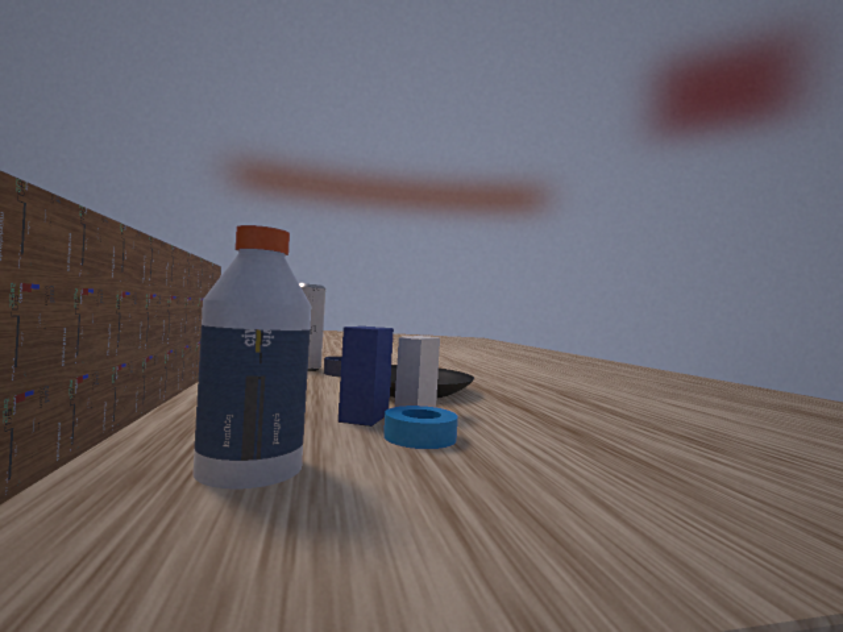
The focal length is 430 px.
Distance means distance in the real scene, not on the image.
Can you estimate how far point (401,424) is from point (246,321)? 0.141 m
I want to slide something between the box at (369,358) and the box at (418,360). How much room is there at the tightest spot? 0.005 m
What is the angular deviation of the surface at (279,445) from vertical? 0 degrees
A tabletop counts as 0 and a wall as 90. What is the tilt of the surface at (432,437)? 90 degrees
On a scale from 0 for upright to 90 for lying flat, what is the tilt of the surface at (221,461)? 1 degree
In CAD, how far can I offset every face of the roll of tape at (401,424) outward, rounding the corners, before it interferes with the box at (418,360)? 0.030 m
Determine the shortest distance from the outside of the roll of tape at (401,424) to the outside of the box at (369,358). 0.018 m
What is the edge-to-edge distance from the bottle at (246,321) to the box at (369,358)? 0.088 m
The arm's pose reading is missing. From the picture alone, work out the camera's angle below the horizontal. 0 degrees
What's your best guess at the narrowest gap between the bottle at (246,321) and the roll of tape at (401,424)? 0.073 m
